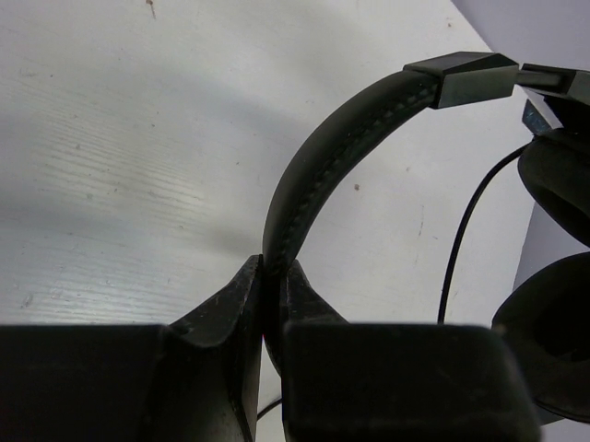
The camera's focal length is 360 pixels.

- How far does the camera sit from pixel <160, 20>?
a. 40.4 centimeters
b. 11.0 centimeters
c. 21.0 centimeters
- c
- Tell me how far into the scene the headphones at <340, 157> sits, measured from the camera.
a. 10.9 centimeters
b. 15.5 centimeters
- a
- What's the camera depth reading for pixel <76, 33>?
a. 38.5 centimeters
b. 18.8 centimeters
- b
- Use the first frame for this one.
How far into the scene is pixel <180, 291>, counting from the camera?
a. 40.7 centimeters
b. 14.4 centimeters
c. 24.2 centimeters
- c
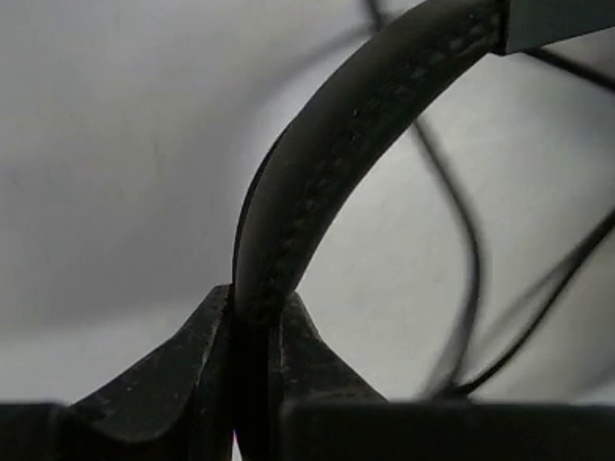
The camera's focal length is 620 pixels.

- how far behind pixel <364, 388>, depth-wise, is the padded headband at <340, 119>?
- 2.0 centimeters.
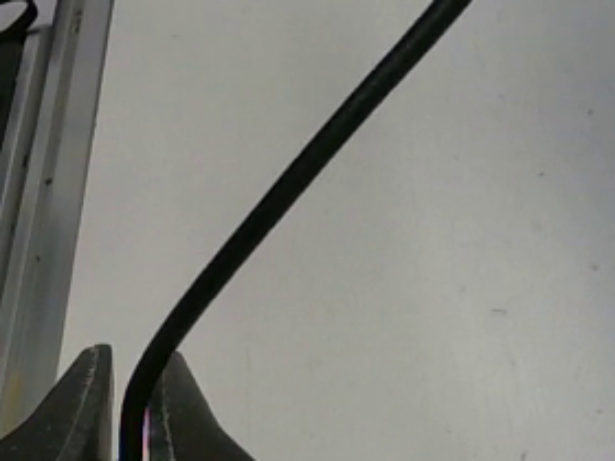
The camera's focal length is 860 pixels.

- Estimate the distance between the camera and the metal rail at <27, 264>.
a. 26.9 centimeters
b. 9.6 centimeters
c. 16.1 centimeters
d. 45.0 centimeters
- d
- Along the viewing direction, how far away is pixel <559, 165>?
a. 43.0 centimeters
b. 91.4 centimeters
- a
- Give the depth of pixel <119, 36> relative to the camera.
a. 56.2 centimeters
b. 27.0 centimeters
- a
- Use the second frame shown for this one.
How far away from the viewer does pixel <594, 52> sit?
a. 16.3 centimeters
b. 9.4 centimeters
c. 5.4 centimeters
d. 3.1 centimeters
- a
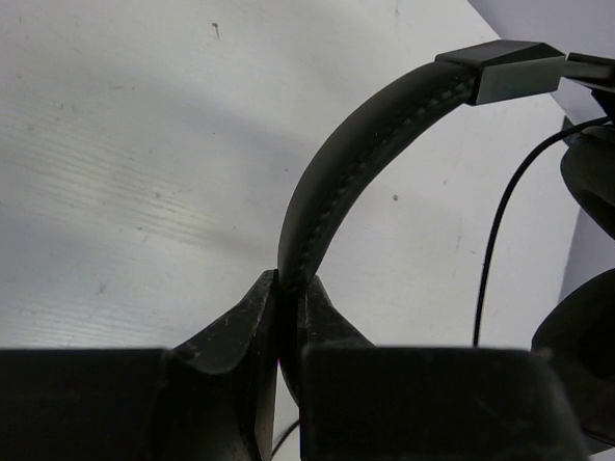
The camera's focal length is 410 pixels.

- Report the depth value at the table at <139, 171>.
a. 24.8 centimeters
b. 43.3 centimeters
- a
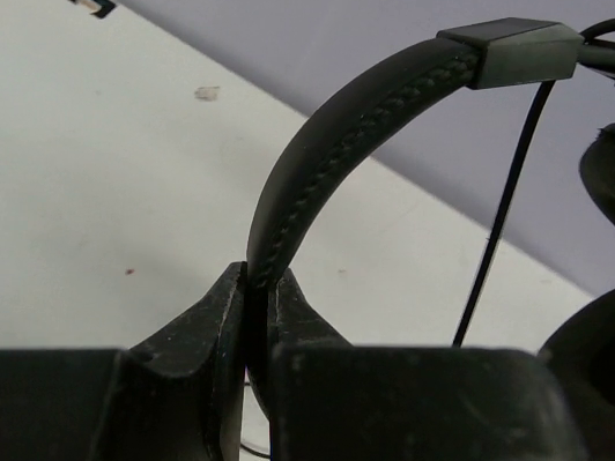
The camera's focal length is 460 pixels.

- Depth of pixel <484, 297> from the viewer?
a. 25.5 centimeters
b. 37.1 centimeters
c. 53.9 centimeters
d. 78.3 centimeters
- c
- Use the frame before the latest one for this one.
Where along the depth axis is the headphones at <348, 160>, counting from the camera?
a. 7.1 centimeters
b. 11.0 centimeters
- b
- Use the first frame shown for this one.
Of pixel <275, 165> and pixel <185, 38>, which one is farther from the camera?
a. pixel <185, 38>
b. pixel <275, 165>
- b
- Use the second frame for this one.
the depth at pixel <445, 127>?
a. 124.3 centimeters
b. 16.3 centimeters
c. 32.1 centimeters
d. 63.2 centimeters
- b
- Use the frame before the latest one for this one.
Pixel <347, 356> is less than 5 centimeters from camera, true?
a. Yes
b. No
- a
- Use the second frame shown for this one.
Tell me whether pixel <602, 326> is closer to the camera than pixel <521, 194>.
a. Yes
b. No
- b
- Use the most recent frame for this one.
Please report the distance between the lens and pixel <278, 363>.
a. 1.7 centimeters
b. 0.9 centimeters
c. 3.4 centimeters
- c
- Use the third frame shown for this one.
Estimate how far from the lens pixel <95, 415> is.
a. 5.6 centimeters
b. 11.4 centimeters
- b
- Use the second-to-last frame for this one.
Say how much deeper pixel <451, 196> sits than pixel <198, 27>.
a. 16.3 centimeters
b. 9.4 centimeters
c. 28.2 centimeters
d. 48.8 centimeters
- a
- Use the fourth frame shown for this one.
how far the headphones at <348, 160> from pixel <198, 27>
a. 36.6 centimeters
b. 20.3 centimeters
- b
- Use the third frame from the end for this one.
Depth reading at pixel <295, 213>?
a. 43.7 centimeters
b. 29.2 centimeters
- a
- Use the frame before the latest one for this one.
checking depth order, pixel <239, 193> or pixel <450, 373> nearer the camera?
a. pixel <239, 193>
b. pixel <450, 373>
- b
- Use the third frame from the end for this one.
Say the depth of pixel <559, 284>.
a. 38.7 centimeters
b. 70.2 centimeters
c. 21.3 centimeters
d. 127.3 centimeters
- a
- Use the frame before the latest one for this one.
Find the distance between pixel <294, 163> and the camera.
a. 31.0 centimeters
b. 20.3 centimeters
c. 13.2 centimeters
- a
